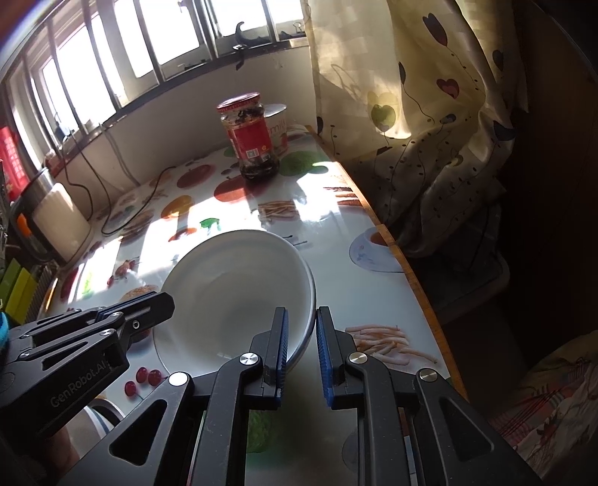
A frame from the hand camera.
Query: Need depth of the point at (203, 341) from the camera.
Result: 144 millimetres
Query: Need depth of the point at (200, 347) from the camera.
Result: 140 millimetres
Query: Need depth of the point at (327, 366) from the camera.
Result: 75 millimetres
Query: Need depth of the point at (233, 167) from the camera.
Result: 414 millimetres
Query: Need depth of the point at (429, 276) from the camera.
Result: 519 millimetres
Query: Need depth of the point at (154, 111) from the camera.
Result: 397 millimetres
